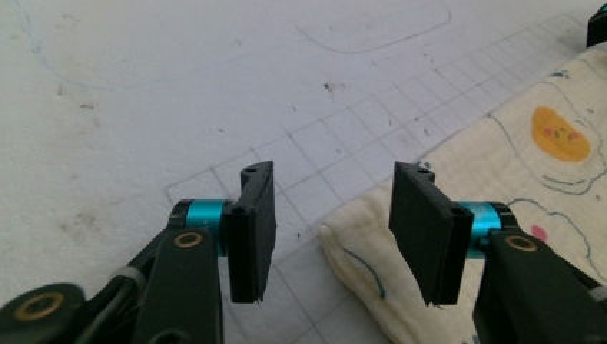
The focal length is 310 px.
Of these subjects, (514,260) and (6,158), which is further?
(6,158)

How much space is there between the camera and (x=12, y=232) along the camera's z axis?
10.2cm

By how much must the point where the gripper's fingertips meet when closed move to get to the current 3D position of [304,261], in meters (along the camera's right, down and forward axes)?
(-0.009, 0.026, 0.003)

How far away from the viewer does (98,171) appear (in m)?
0.119

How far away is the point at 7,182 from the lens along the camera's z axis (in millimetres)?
110

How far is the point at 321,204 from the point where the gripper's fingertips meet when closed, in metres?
0.019

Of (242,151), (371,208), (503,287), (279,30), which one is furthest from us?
(279,30)

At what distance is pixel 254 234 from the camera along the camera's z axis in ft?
0.235

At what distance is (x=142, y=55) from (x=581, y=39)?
14.28 inches

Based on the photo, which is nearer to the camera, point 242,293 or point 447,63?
point 242,293

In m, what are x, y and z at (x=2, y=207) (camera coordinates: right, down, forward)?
(-0.103, 0.012, 0.105)

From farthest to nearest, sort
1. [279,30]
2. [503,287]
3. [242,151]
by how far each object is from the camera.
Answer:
1. [279,30]
2. [242,151]
3. [503,287]

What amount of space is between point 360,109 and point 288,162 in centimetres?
5.6

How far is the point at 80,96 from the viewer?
0.446ft

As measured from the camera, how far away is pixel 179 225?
2.96 inches

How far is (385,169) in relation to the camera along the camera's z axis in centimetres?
14.9

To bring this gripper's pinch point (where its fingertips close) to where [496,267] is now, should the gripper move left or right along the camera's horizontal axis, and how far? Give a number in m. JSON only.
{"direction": "right", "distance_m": 0.031}

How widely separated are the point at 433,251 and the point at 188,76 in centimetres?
13.7

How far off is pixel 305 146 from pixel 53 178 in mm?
100

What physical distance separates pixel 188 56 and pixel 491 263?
0.530ft

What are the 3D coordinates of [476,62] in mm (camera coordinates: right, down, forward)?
(123, -78, 221)

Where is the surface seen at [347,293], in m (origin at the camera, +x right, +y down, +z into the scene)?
(0.016, 0.044, 0.114)

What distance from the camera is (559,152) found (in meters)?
0.171

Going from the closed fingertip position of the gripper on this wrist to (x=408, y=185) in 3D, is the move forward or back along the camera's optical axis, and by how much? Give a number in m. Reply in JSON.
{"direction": "back", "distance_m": 0.023}

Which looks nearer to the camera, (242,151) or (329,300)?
(329,300)

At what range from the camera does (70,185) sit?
11.4 cm
